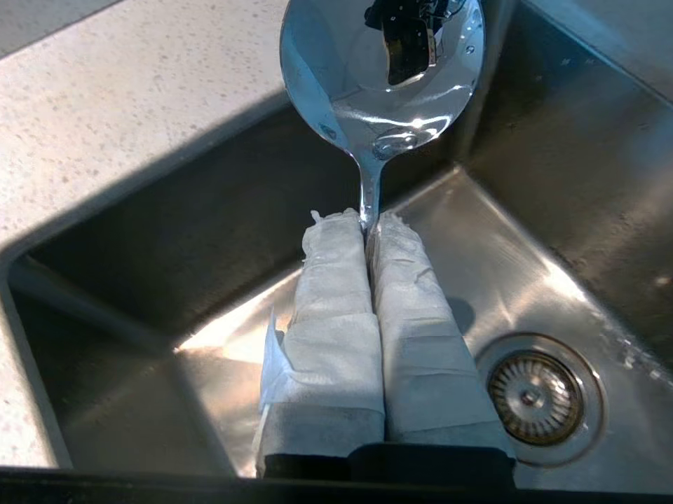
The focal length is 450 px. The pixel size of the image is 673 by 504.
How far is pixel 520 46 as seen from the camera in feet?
1.201

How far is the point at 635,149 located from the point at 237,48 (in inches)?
11.69

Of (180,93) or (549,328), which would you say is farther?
(549,328)

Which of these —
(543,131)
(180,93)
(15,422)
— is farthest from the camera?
(543,131)

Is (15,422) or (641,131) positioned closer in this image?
(15,422)

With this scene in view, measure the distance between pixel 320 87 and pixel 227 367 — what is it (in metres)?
0.378

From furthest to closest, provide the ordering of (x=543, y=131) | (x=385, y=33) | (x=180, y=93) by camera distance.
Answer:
(x=543, y=131)
(x=180, y=93)
(x=385, y=33)

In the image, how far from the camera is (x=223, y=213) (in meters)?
0.357

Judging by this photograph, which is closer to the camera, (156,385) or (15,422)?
(15,422)

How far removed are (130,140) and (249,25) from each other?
0.399ft

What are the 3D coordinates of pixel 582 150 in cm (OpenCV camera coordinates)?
(20.1, -8.3, 37.3)

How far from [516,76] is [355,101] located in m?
0.330

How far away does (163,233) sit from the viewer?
1.085 ft

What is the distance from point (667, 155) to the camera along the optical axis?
31.7 centimetres

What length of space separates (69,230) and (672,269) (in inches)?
17.61

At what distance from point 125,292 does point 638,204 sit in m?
0.410

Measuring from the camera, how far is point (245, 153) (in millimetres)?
320

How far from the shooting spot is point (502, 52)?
38.5 cm

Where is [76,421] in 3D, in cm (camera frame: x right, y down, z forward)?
(-14.5, 9.4, 24.3)

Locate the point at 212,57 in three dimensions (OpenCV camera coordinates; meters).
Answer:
(-0.087, -0.137, 0.312)

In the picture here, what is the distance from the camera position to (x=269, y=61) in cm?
30.7

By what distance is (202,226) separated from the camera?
1.159 feet

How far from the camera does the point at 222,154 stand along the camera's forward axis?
307mm
